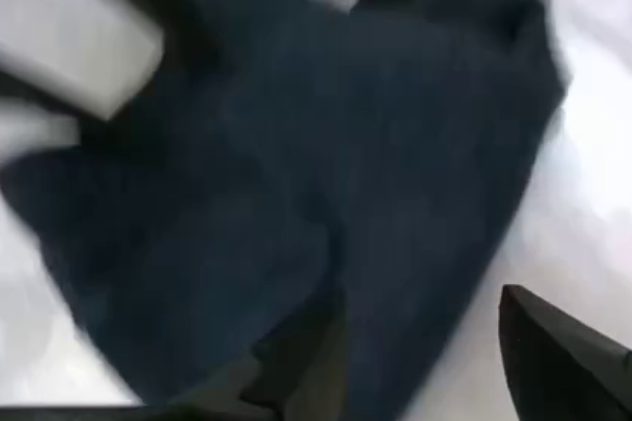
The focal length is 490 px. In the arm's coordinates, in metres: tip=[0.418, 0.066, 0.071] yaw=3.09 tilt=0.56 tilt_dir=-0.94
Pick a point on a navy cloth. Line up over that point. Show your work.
Navy cloth: pixel (341, 146)
Where the gripper would land: (475, 291)
Error right in the picture ≈ -0.049 m
Error up in the picture ≈ 0.054 m
Picture right, in the arm's axes = (cos(yaw), sin(yaw)) = (cos(3.09), sin(3.09)) = (-0.999, 0.052)
Picture up, in the arm's axes = (-sin(yaw), cos(yaw)) = (-0.052, -0.999)
Move = error right * picture right + error up * picture up = -0.049 * (-0.999, 0.052) + 0.054 * (-0.052, -0.999) = (0.046, -0.056) m
New position = tip + move = (0.418, 0.066) + (0.046, -0.056) = (0.464, 0.010) m
Distance to move = sqrt(0.046^2 + (-0.056)^2) = 0.072 m
Lined up already (within 0.02 m)? 0.072 >= 0.02, so no
